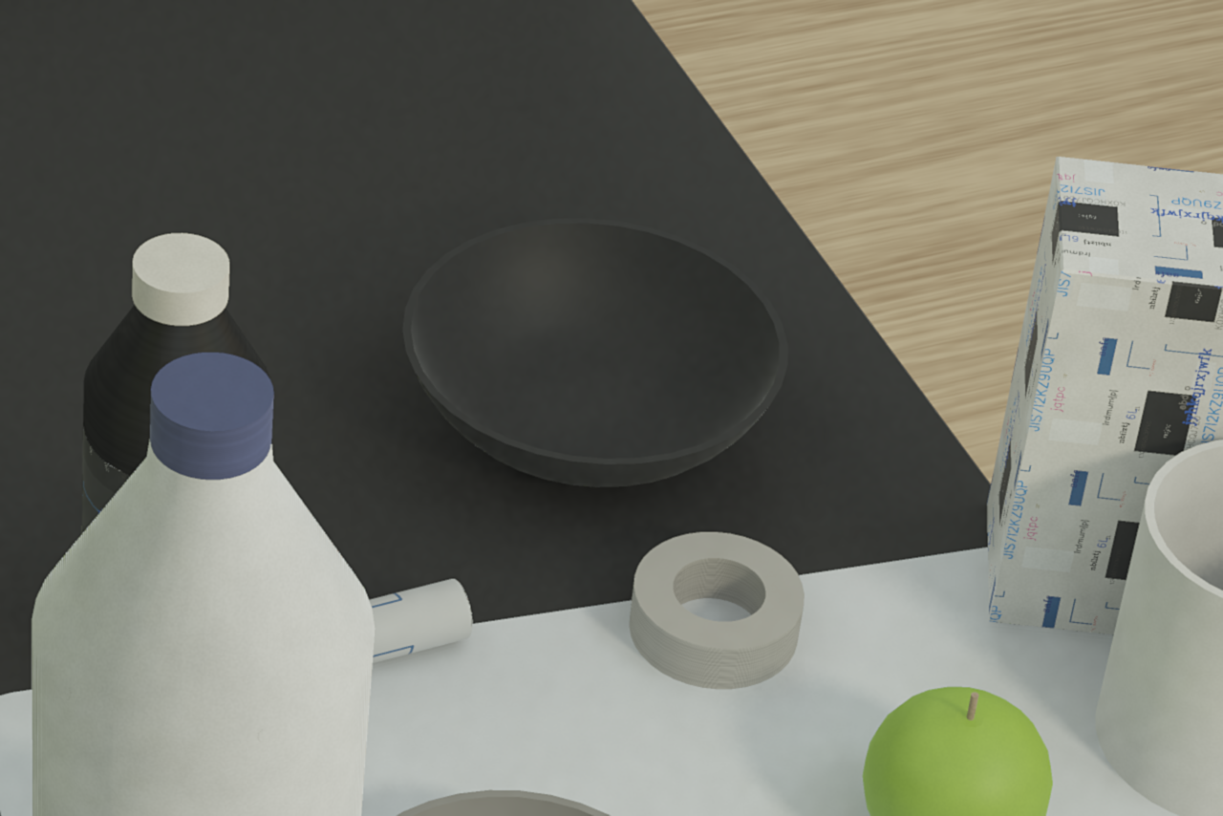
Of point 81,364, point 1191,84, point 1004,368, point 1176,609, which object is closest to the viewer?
point 1176,609

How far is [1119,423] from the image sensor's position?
4.480 ft

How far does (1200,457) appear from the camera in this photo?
135.8 cm

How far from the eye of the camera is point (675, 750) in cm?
136.5

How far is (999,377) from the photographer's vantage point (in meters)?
2.548

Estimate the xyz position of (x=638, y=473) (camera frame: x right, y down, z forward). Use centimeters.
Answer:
(0.9, 2.3, 142.3)

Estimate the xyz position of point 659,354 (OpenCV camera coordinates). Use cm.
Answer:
(1.8, -2.0, 151.2)

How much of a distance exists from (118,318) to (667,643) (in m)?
0.263

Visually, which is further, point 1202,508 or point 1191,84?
point 1191,84

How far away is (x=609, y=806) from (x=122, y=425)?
20.5 cm

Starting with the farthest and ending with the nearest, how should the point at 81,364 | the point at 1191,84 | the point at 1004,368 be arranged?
1. the point at 1191,84
2. the point at 1004,368
3. the point at 81,364

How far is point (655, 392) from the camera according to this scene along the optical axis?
150.0cm

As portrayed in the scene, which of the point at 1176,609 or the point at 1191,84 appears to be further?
the point at 1191,84

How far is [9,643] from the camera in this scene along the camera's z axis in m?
1.375

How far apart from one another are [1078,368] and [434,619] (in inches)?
9.11

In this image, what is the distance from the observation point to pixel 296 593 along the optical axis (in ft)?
3.364

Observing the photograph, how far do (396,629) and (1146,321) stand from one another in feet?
0.885

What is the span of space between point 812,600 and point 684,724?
3.15 inches

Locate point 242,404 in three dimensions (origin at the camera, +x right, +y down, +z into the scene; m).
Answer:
(-0.090, -0.001, 1.002)

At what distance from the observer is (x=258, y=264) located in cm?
154.3

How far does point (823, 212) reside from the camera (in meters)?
2.662

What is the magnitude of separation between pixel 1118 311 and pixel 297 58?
0.440m
